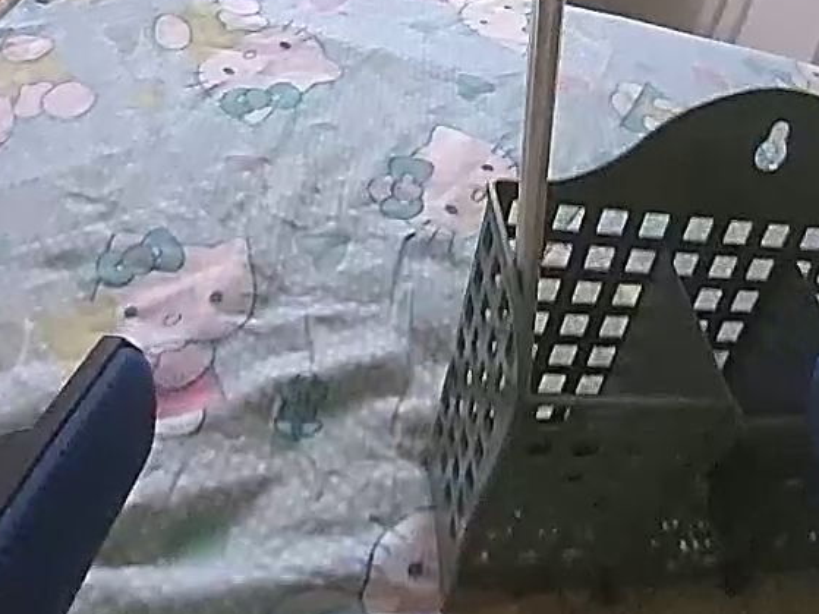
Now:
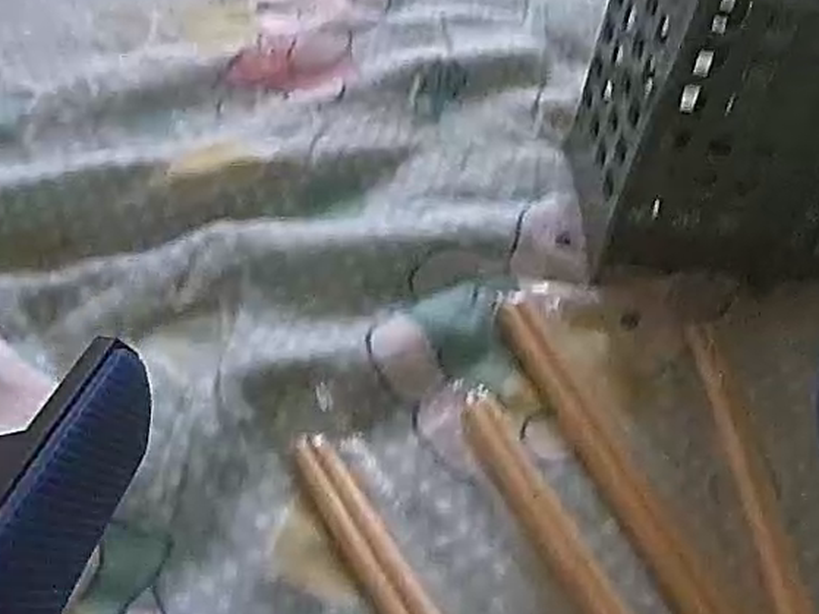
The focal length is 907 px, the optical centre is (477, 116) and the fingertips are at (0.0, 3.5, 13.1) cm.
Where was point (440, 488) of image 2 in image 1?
out of view
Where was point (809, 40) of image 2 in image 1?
[632, 435]
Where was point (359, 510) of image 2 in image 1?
out of view
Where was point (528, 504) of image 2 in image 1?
out of view
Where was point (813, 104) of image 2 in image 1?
[644, 480]
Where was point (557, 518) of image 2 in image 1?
out of view
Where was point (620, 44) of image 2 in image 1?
[462, 397]
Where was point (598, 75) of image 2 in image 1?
[449, 402]
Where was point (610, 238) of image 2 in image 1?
[459, 570]
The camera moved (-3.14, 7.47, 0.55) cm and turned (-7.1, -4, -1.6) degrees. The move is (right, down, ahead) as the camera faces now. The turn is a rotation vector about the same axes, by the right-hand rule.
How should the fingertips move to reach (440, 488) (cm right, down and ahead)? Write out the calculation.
In image 1: out of view, so can't triangulate
Depth ≈ 20.8 cm
Right of the camera ≈ -0.9 cm
Down from the camera ≈ 9.1 cm
Offset = (right, down, depth) − fingertips = (-0.9, 9.1, 20.8) − (0.0, 3.5, 13.1) = (-0.9, 5.6, 7.7) cm
Between the fingers? no
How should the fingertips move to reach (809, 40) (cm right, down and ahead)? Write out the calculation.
In image 1: (632, 435)
Lens distortion: too large to triangulate
Depth ≈ 22.4 cm
Right of the camera ≈ 8.6 cm
Down from the camera ≈ -2.0 cm
Offset = (right, down, depth) − fingertips = (8.6, -2.0, 22.4) − (0.0, 3.5, 13.1) = (8.6, -5.5, 9.3) cm
Between the fingers? no
